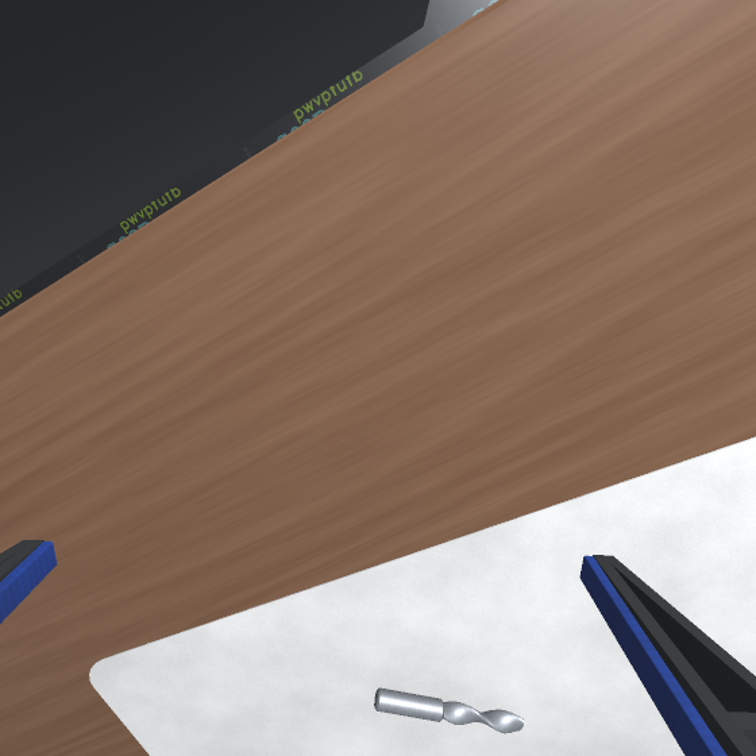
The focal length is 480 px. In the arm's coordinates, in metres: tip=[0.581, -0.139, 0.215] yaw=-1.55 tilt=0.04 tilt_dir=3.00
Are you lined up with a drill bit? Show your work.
Drill bit: at (443, 709)
Where the gripper would land: (354, 358)
Error right in the image ≈ 0.048 m
Error up in the image ≈ -0.179 m
Image right, in the arm's axes = (cos(yaw), sin(yaw)) = (cos(-1.55), sin(-1.55)) = (0.021, -1.000)
Image up, in the arm's axes = (-sin(yaw), cos(yaw)) = (1.000, 0.021)
Move = error right * image right + error up * image up = 0.048 * (0.021, -1.000) + (-0.179) * (1.000, 0.021) = (-0.178, -0.052) m
New position = tip + move = (0.581, -0.139) + (-0.178, -0.052) = (0.403, -0.191) m
Distance to move = sqrt((-0.178)^2 + (-0.052)^2) = 0.185 m
Lined up (within 0.02 m)? 0.185 >= 0.02, so no
